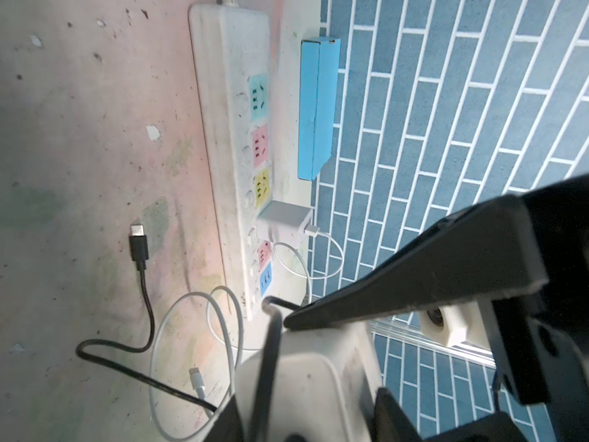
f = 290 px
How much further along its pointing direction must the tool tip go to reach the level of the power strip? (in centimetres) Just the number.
18.5
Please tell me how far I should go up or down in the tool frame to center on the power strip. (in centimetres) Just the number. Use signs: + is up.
11.9
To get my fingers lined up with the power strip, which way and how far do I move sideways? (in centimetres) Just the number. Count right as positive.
-5.6
